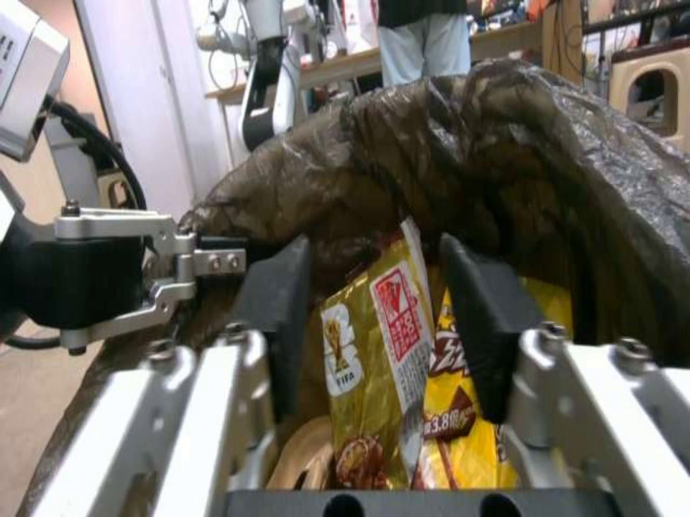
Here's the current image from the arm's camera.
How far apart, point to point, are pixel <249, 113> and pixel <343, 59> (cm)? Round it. 76 centimeters
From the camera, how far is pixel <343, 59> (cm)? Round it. 210 centimeters
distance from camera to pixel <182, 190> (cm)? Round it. 231 centimeters
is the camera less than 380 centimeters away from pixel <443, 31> yes
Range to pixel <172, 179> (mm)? 2281 millimeters
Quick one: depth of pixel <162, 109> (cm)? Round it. 218 centimeters
